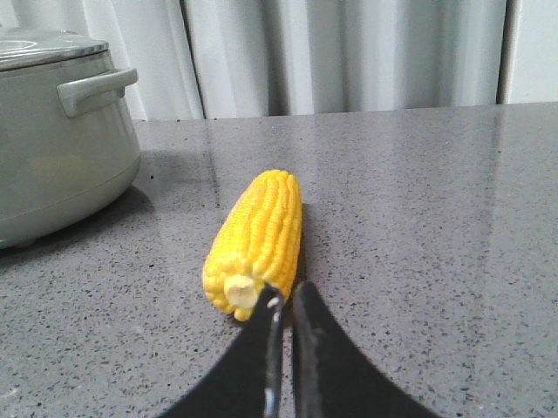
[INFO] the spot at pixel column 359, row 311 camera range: 241 millimetres
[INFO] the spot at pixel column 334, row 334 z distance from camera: 87 millimetres
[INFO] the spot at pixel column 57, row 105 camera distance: 322 millimetres
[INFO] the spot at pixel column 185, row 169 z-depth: 490 millimetres
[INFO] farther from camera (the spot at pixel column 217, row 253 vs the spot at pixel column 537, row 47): the spot at pixel column 537, row 47
